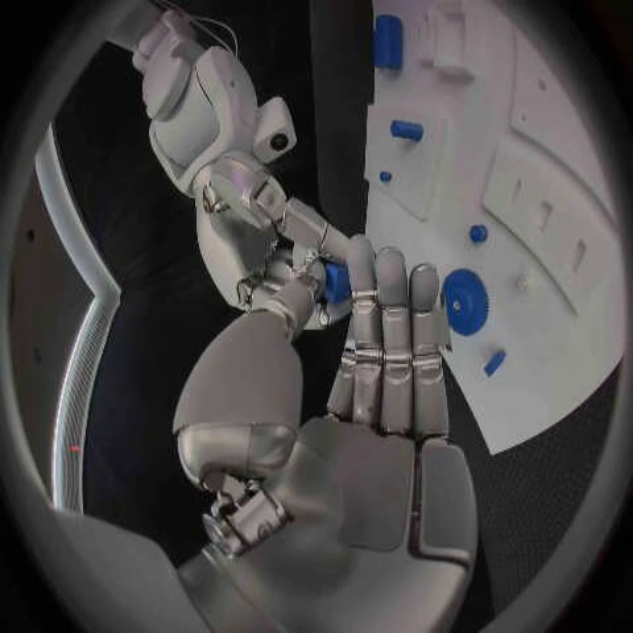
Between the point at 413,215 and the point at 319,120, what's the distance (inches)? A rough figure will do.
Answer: They're about 17in apart.
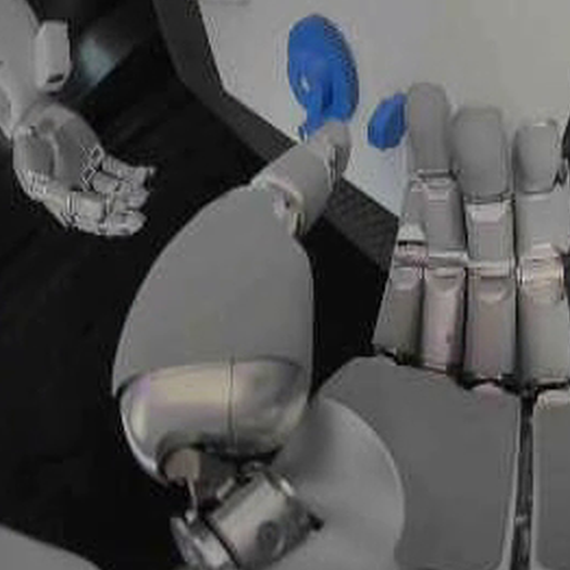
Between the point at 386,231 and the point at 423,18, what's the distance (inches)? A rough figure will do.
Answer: They're about 6in apart.
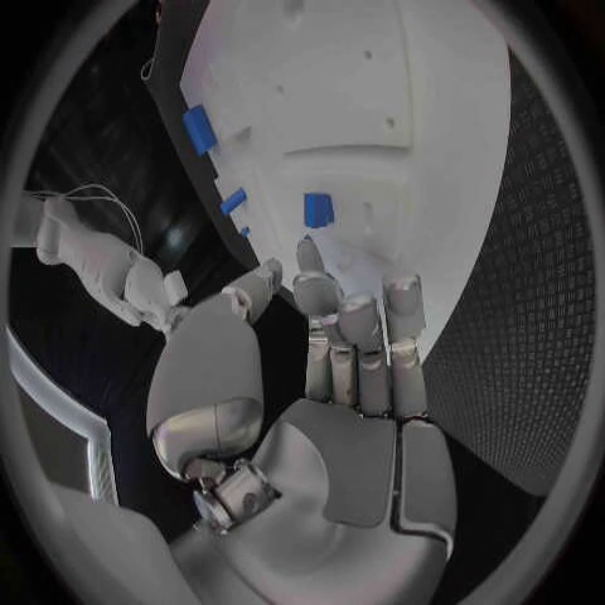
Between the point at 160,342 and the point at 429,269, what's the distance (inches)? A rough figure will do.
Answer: They're about 63in apart.
